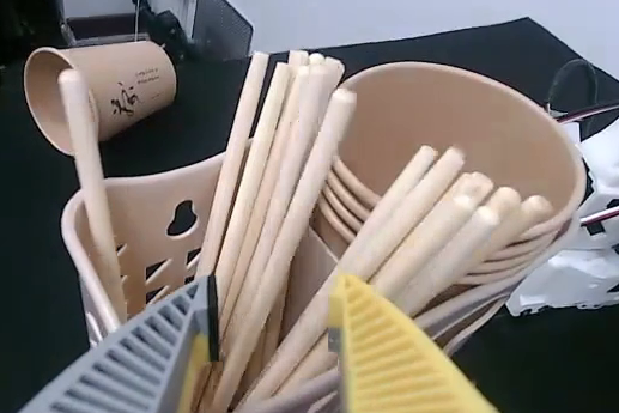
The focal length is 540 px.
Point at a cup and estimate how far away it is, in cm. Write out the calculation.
Position in the image: (129, 78)
Endpoints: (84, 46), (119, 131)
Apparent size = √((119 - 84)² + (131 - 46)²) = 92 px
True size ≈ 5.8 cm
Distance from the camera = focal length × true size / apparent size = 540 × 5.8 / 92 = 34.0 cm
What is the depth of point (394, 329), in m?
0.11
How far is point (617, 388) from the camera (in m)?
0.32
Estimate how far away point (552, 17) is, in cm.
62.2
